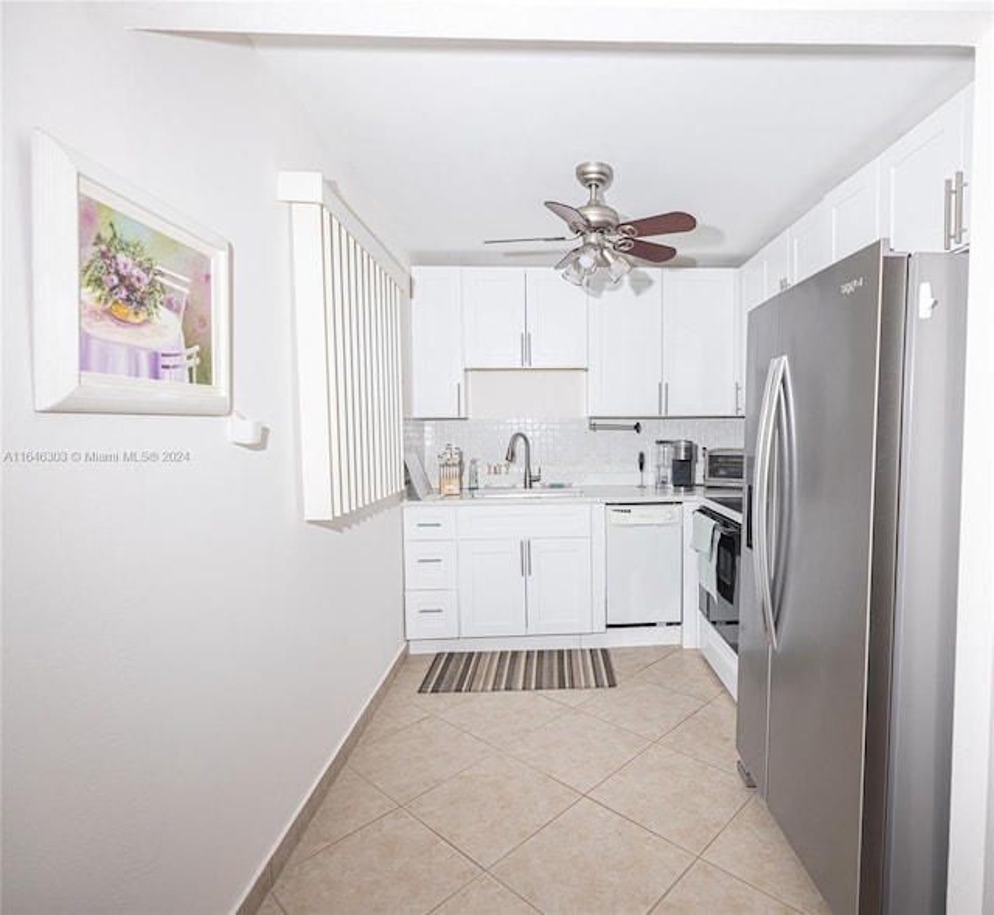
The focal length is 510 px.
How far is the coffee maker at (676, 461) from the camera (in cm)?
349.0
